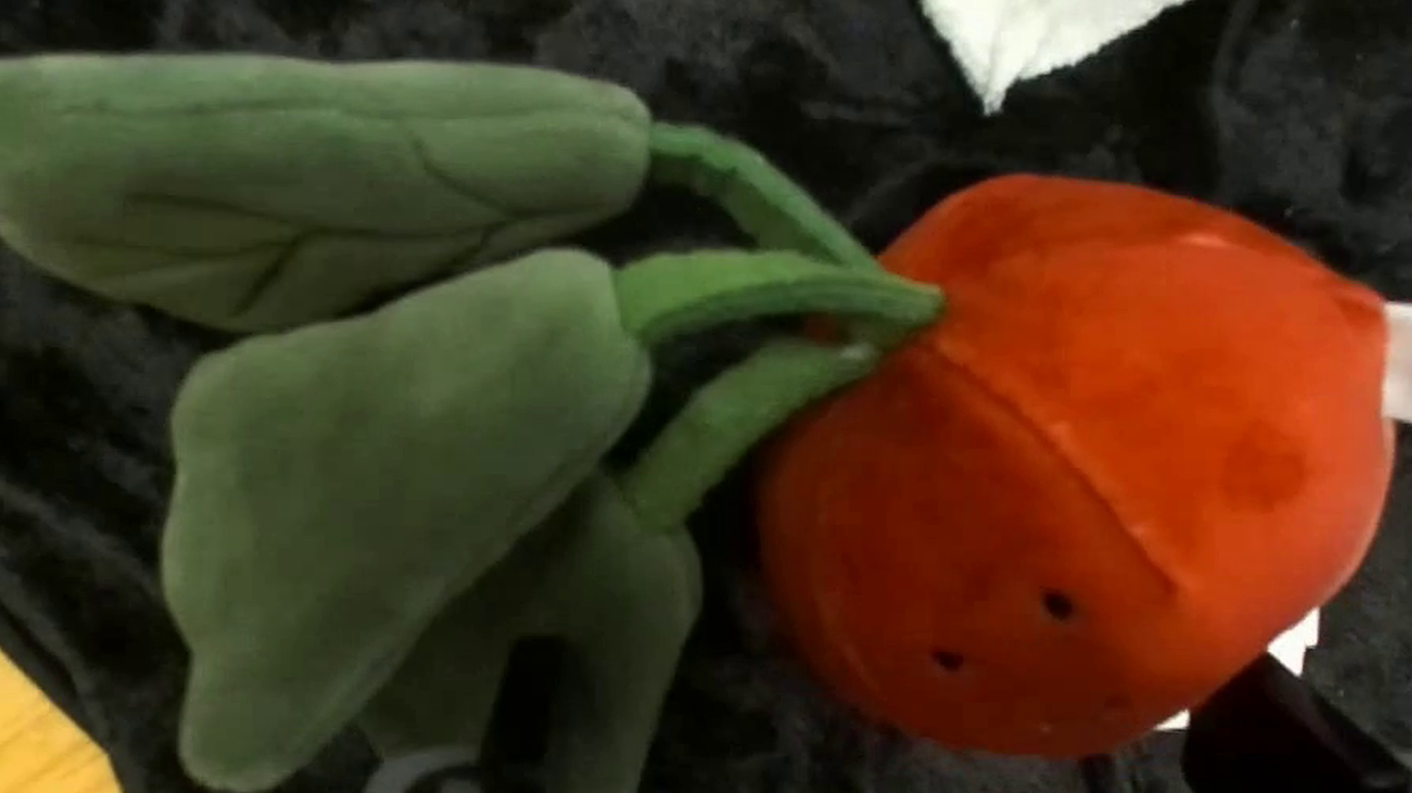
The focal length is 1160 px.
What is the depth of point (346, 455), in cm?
12.9
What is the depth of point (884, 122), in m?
0.175
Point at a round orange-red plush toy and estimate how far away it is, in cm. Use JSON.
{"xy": [1087, 465], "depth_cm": 13.0}
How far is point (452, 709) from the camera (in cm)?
16.0
